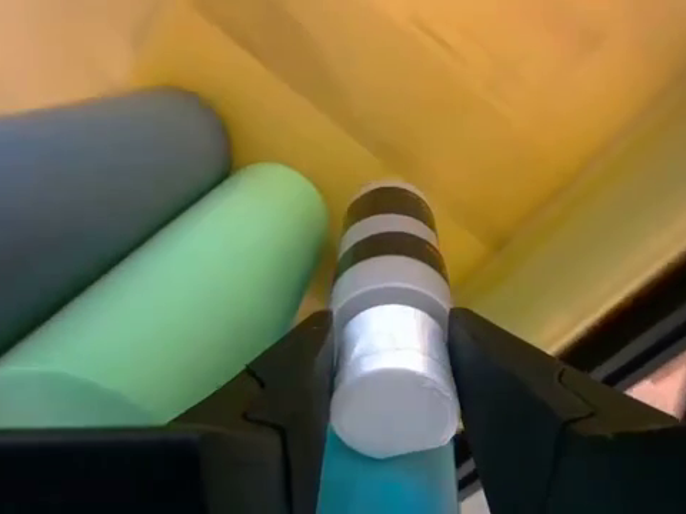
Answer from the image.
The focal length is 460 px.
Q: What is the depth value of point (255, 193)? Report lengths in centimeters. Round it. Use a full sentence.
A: The camera sees point (255, 193) at a depth of 16 centimeters.
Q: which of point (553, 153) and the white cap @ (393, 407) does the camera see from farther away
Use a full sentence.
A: Seen from the camera, of point (553, 153) and the white cap @ (393, 407) the further one is point (553, 153).
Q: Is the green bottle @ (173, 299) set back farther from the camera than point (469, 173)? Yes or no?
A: No
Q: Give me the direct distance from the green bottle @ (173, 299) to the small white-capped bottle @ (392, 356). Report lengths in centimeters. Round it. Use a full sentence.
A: As the crow flies, the green bottle @ (173, 299) to the small white-capped bottle @ (392, 356) is 5 centimeters.
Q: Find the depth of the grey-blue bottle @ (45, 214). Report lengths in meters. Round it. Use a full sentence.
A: The grey-blue bottle @ (45, 214) appears at a camera distance of 0.10 meters.
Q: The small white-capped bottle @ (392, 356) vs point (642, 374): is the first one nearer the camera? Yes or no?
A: Yes
